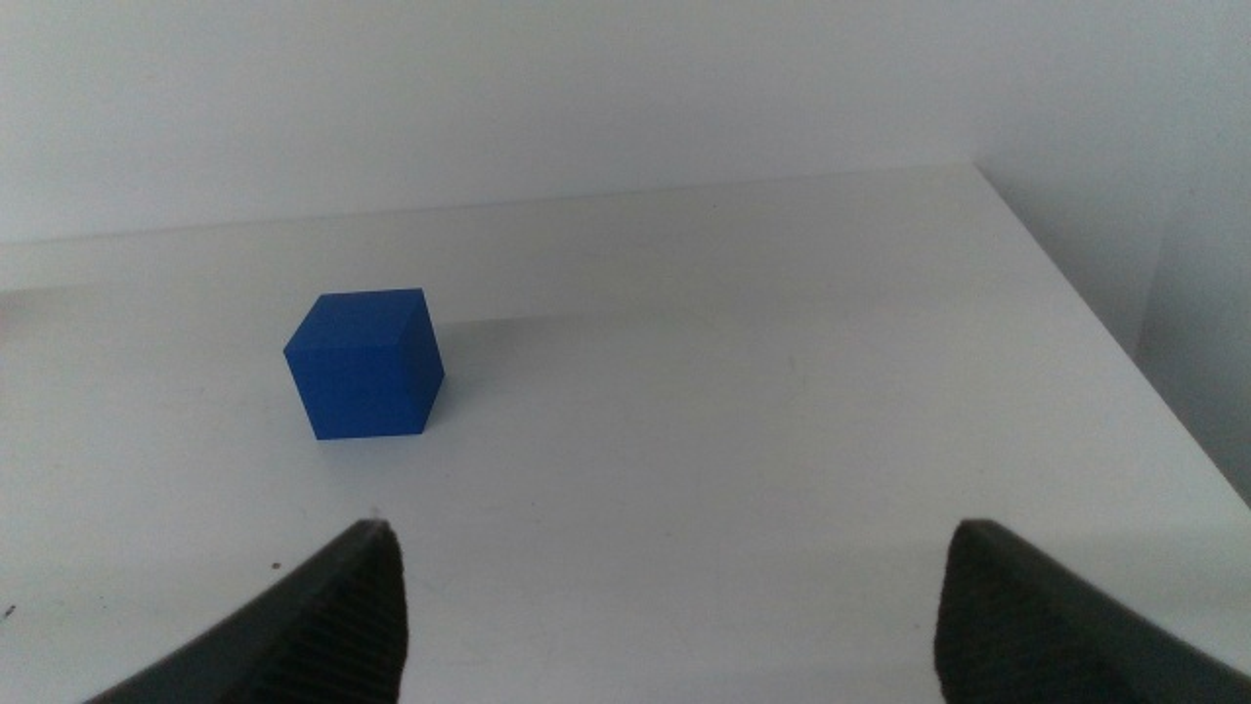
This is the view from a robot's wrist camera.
the blue cube range from camera ... 389 millimetres.
required jaw opening for the blue cube ... 73 millimetres.
